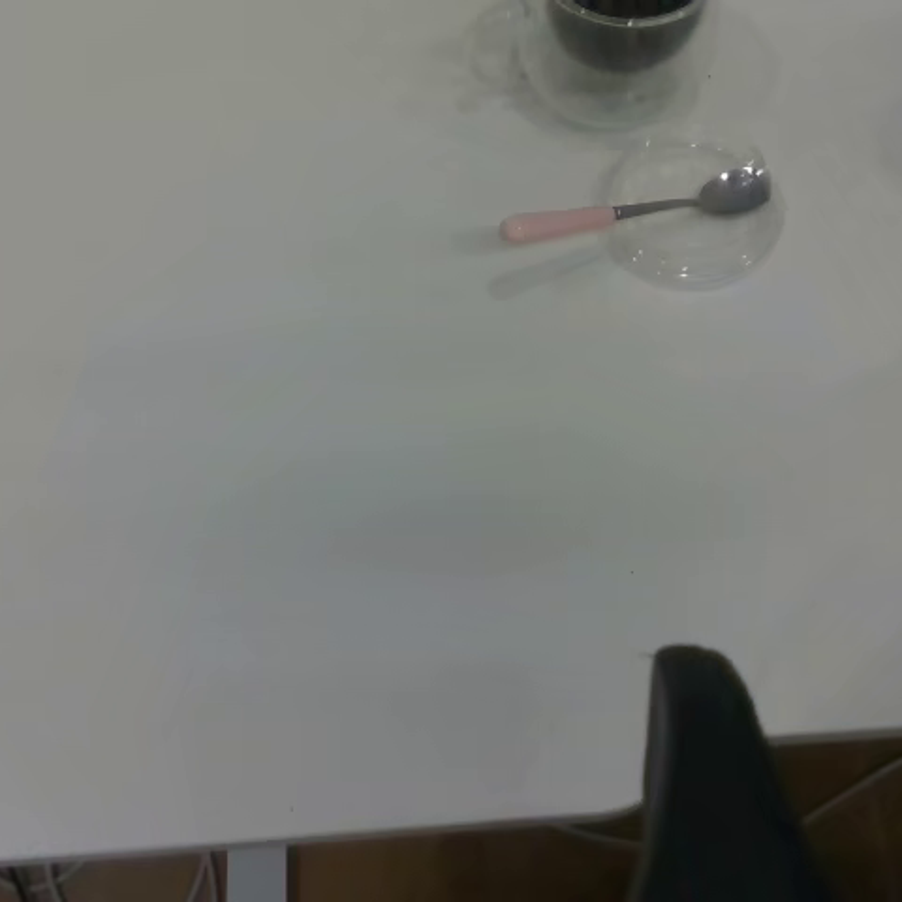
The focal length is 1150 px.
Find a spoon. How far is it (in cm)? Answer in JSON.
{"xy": [741, 188], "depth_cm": 57.0}
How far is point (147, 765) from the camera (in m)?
0.460
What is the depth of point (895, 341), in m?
0.537
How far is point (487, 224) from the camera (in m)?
0.570
